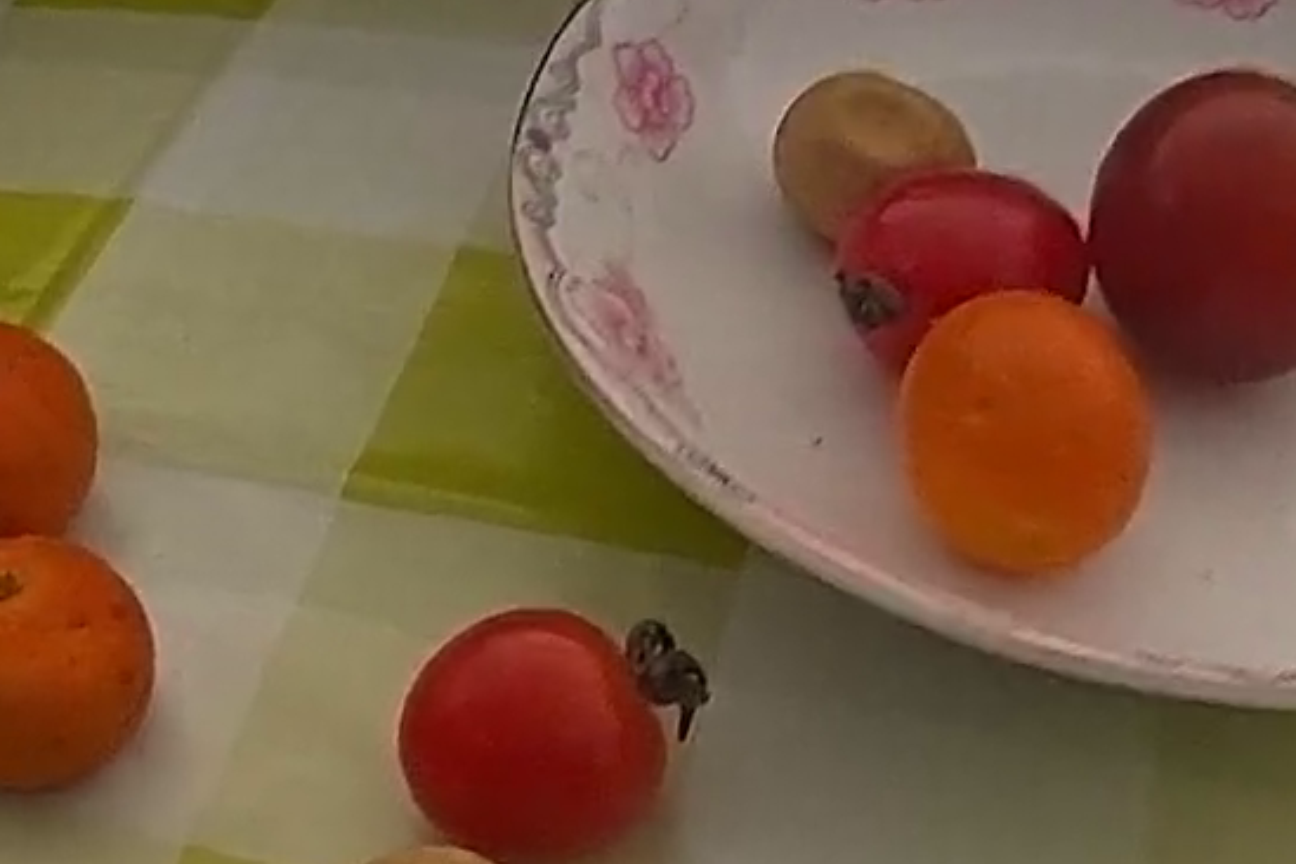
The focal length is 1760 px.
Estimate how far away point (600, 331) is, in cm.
21.4
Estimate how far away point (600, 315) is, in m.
0.217
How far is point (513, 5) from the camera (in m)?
0.306
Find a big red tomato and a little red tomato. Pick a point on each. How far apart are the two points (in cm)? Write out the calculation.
Big red tomato: pixel (1228, 206), depth ≈ 20.5 cm
Little red tomato: pixel (534, 749), depth ≈ 18.8 cm
Gap across the image ≈ 11.3 cm
Depth gap = 20.5 - 18.8 = 1.7 cm
Total distance = √(gap across the image² + depth gap²) = √(11.3² + 1.7²) = 11.4 cm
